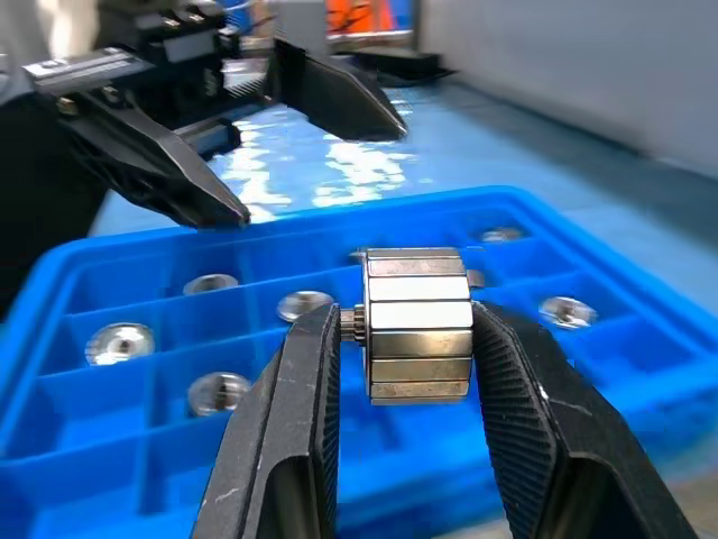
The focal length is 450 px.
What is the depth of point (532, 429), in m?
0.07
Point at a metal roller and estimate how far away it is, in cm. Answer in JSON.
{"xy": [412, 325], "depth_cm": 9.1}
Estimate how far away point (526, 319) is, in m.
0.09
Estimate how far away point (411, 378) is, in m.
0.10
